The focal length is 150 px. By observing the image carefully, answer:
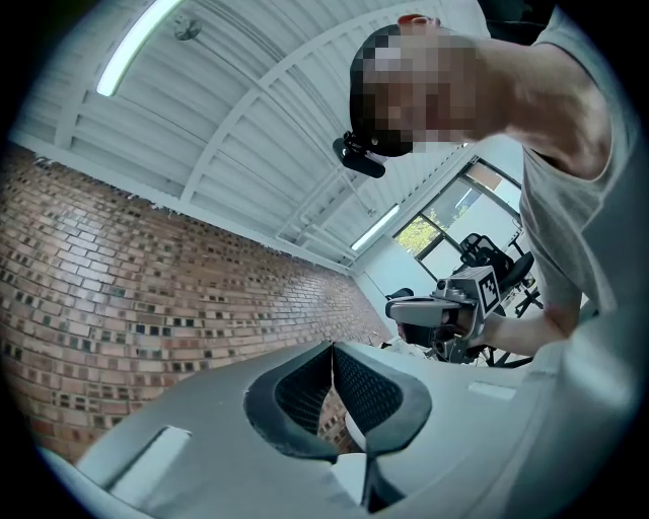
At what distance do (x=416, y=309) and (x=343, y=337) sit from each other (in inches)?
66.04

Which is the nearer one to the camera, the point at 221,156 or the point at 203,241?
the point at 203,241

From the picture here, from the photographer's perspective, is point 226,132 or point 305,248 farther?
point 305,248

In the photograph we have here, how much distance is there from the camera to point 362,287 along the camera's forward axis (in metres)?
3.416

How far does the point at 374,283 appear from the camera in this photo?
330.5 cm

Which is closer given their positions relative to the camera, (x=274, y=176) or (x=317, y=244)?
(x=274, y=176)

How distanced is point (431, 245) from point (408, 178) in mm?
1515

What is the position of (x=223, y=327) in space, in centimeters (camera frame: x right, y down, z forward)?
(-62.3, 42.1, 78.4)

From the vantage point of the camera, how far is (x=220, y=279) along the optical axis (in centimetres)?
101.2

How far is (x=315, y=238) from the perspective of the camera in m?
2.382

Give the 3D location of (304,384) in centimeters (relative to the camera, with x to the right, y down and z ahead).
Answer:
(-1.2, 7.1, 7.1)

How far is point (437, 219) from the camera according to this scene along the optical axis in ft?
9.841

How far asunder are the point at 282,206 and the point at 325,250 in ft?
3.981

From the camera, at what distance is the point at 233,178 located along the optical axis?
1.501 m

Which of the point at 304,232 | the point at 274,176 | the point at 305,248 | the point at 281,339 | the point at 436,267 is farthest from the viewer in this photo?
the point at 436,267

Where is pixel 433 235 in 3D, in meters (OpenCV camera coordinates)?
(2.397, -0.522, 2.980)

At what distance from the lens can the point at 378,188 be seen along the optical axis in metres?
2.561

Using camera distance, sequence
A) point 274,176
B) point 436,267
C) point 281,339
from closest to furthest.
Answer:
point 281,339
point 274,176
point 436,267

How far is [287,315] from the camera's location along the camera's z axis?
1.270 meters

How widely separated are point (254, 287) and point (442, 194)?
4322 mm

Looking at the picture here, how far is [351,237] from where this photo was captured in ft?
10.586

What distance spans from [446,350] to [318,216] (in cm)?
247.7

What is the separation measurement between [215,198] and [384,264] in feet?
10.849
